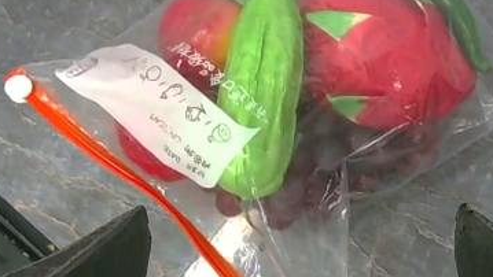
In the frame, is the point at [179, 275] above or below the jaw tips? Below.
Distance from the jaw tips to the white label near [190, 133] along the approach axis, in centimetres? 11.4 cm.
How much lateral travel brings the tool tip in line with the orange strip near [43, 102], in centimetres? Left: 16.2 cm.
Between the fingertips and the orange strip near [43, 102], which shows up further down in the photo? The fingertips.
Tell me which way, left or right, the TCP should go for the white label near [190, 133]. Left.
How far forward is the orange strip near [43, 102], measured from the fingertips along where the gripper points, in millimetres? 159 mm.
